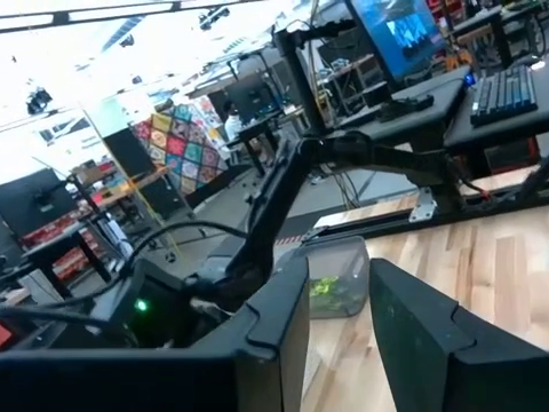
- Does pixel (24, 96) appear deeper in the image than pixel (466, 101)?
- Yes
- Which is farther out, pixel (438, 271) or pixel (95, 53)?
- Pixel (95, 53)
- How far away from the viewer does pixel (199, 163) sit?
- 584.2 centimeters
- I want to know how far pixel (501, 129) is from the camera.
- 88.2 centimeters
